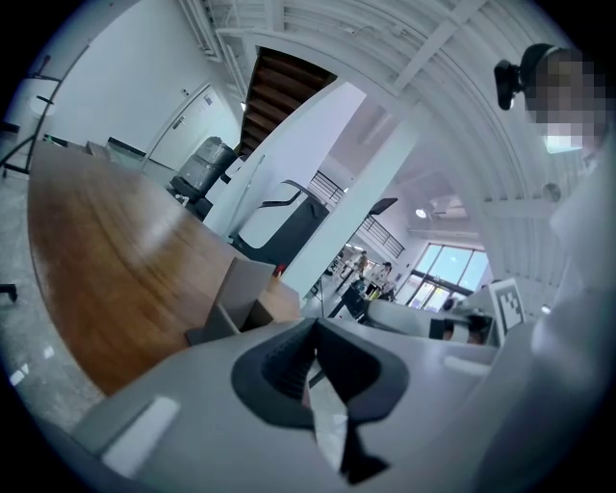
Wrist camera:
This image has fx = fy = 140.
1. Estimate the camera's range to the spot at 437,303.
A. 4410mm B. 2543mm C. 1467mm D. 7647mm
A
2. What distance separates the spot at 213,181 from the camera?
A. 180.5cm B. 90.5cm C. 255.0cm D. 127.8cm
A
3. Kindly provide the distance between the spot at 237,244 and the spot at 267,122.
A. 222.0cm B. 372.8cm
A
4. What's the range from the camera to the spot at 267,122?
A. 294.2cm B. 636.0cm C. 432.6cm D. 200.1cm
D
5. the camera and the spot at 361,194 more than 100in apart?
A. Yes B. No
B
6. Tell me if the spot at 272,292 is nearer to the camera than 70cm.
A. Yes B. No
A
